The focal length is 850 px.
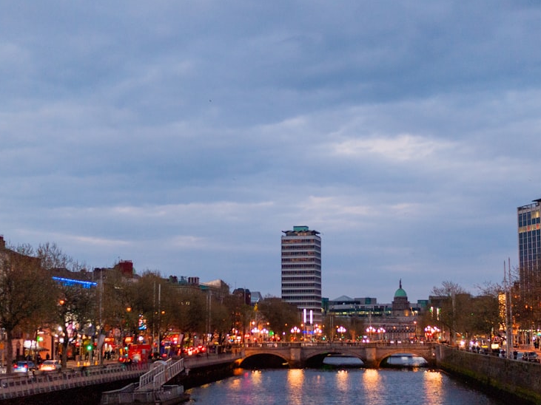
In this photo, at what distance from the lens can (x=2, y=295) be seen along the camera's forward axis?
7960 centimetres

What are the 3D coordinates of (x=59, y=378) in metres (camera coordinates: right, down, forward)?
(-17.88, 14.98, 72.37)

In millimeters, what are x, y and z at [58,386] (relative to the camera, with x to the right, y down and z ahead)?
(-16916, 14712, 68207)

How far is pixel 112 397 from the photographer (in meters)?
77.5

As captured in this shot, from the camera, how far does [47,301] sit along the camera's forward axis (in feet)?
263

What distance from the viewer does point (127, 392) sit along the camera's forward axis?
7863 cm

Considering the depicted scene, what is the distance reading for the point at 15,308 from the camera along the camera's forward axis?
7879cm

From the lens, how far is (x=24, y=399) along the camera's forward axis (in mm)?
60663

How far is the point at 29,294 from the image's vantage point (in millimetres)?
78754

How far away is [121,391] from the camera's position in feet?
258

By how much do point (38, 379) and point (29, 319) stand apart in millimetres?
13613

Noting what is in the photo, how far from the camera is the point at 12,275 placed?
80084 mm

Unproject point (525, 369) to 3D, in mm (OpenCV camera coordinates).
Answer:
(23509, 15366, 77058)
